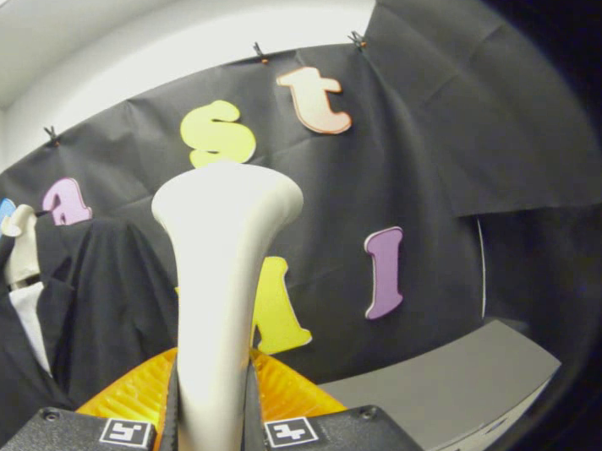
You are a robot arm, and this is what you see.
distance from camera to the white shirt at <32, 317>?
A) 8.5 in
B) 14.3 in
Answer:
A)
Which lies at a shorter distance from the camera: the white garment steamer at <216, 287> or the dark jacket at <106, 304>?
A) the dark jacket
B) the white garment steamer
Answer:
B)
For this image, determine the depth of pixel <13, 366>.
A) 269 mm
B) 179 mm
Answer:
B)
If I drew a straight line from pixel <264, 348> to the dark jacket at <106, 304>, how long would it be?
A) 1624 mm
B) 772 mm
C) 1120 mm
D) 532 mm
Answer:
D)
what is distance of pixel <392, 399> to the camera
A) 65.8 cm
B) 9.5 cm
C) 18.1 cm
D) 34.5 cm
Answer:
D)
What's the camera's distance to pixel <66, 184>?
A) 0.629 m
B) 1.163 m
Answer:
A)
